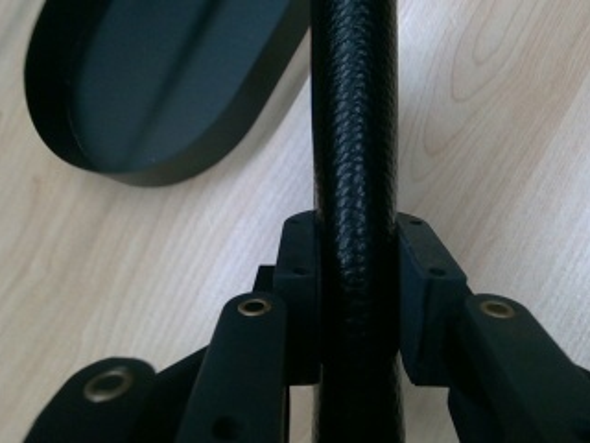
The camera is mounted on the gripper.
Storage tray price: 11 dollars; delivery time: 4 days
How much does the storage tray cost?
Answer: The storage tray costs 11 dollars.
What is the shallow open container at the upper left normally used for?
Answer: Holding small items
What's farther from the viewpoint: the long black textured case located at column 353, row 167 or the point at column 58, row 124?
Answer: point at column 58, row 124
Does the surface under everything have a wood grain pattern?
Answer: Yes, it has a light wood grain pattern.
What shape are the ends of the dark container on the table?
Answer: The end that can be seen is rounded.
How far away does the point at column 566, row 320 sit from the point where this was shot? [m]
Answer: 0.165
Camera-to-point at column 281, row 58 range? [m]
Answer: 0.217
